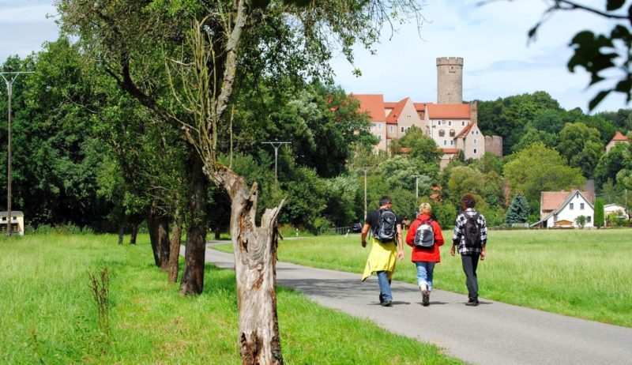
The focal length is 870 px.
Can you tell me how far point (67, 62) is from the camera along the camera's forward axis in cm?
2530

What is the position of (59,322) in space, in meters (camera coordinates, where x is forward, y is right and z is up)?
(10.92, -3.23, -1.77)

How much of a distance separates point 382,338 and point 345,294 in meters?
7.16

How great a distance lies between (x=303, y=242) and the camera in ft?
181

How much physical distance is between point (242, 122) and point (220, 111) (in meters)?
4.35

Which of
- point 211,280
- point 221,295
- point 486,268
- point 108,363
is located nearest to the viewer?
point 108,363

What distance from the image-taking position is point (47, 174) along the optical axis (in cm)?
6650

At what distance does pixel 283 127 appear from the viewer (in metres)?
76.3

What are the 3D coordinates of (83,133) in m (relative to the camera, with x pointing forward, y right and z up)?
(58.69, -15.76, 3.29)

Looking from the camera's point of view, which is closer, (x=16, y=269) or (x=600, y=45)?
(x=600, y=45)

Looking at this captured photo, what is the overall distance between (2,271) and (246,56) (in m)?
8.33

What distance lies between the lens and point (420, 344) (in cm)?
935

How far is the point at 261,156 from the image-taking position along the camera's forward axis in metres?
72.7

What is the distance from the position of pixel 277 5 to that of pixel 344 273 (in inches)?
463

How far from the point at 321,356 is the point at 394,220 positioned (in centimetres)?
569

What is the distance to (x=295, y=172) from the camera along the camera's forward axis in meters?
76.8

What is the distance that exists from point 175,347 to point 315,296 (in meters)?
7.07

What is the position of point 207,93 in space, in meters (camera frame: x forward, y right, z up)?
(11.35, -1.42, 1.16)

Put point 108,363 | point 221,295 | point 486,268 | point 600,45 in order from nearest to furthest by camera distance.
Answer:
point 600,45
point 108,363
point 221,295
point 486,268

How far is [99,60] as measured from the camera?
16109 mm

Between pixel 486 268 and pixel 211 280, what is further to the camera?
pixel 486 268

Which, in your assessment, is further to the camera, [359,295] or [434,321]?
[359,295]

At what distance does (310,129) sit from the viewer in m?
79.4
